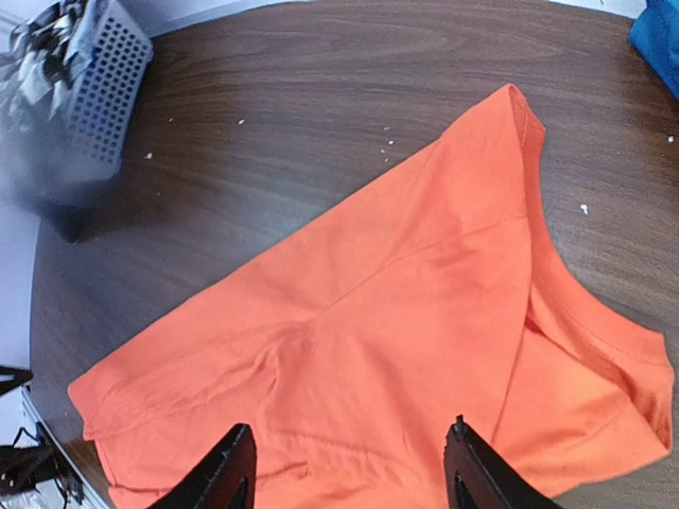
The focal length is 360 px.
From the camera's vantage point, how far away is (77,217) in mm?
416

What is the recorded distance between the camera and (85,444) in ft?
1.291

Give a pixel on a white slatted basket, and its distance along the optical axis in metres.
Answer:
(107,86), 0.315 metres

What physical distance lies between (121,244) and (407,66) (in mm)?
351

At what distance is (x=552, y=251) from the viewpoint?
19.1 cm

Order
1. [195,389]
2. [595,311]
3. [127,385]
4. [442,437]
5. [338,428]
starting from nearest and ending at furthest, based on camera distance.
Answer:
[595,311] → [442,437] → [338,428] → [195,389] → [127,385]

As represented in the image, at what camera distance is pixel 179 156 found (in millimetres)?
327

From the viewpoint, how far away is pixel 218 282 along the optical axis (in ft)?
0.958

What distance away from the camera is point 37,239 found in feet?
1.636

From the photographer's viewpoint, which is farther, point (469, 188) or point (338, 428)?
point (338, 428)

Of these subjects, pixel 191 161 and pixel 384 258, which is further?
pixel 191 161

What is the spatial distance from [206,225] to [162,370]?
0.503ft

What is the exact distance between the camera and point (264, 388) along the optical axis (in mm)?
264

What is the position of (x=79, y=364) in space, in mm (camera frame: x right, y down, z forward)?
(-378, 159, 398)

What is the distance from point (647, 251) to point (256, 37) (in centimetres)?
37.1

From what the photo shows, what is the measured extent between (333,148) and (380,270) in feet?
0.320

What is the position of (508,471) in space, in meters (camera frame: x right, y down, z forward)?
(0.036, 0.048, 0.063)

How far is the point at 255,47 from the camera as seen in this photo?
302mm
